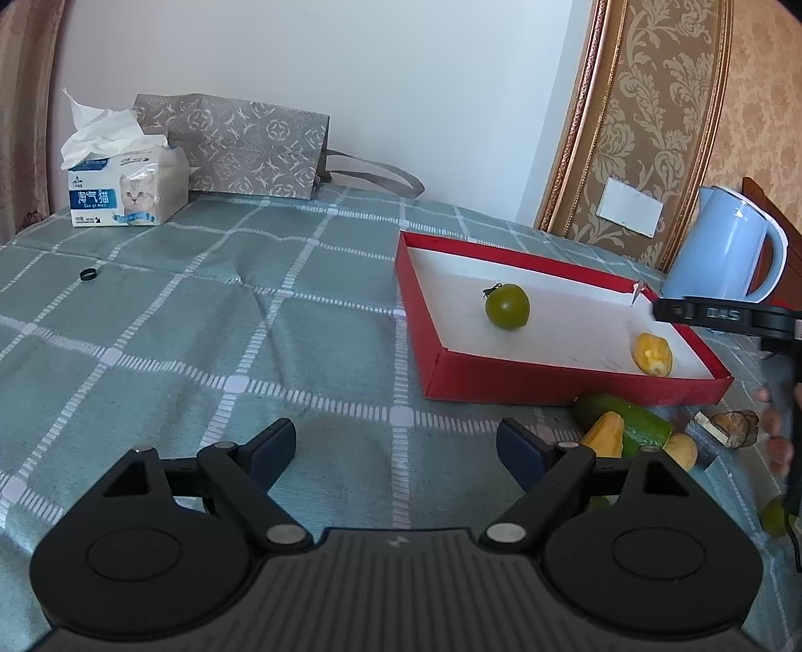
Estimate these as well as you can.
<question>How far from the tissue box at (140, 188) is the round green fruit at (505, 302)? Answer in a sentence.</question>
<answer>The actual distance between the round green fruit at (505, 302) and the tissue box at (140, 188) is close to 372 mm.</answer>
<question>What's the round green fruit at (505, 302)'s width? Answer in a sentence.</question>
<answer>A grasp on the round green fruit at (505, 302) requires a jaw opening of about 35 mm.</answer>
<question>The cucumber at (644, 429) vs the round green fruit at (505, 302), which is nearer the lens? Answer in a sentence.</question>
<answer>Weighing the cucumber at (644, 429) against the round green fruit at (505, 302) for camera distance, the nearer is the cucumber.</answer>
